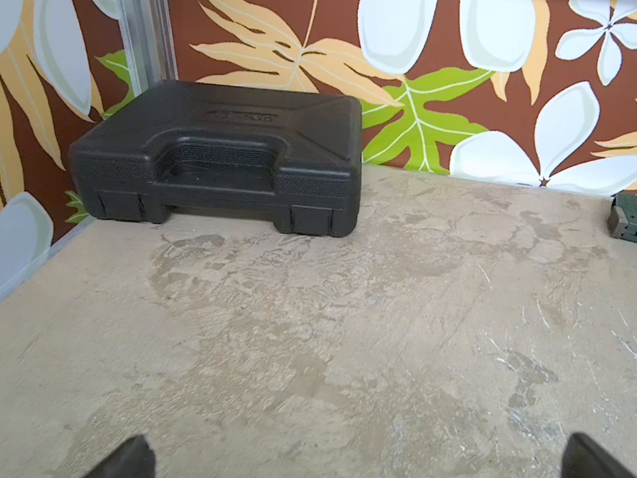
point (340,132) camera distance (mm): 380
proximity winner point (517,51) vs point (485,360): point (485,360)
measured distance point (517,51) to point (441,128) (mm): 110
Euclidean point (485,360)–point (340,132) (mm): 222
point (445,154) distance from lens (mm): 494
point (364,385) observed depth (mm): 248
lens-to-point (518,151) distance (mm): 473
